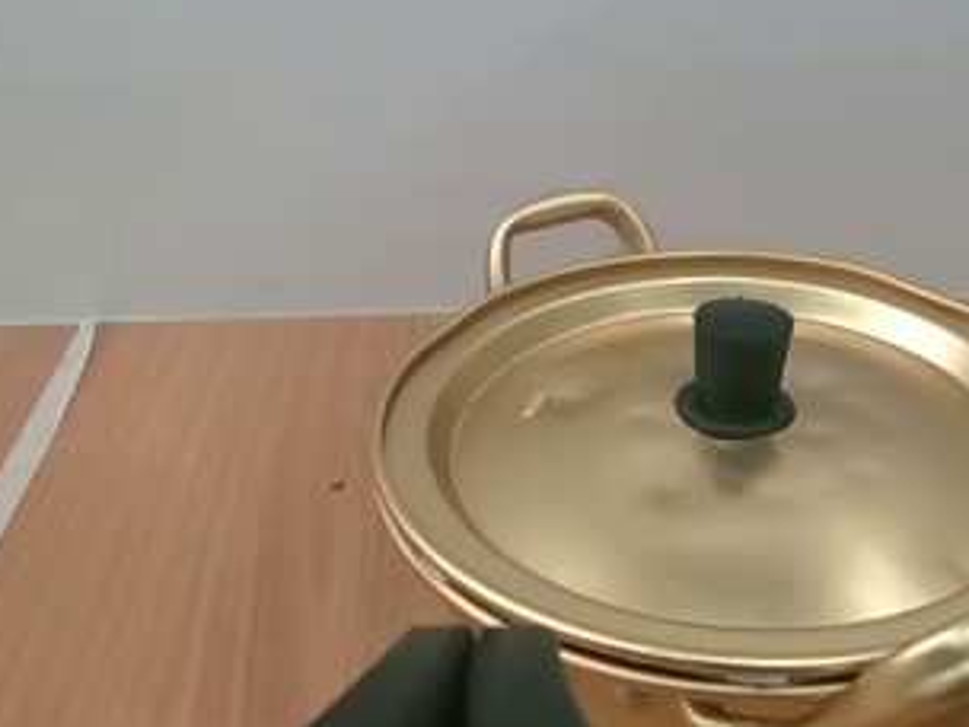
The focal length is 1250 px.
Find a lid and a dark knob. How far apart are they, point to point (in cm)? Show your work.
Lid: pixel (814, 470), depth: about 27.0 cm
Dark knob: pixel (734, 400), depth: about 27.8 cm
Offset across the image: about 2.2 cm
Depth offset = 27.8 - 27.0 = 0.8 cm
Straight-line distance = sqrt(offset across the image^2 + depth offset^2) = sqrt(2.2^2 + 0.8^2) = 2.3 cm
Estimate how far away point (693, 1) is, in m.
0.441
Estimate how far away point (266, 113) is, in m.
0.449
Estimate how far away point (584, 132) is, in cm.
46.4
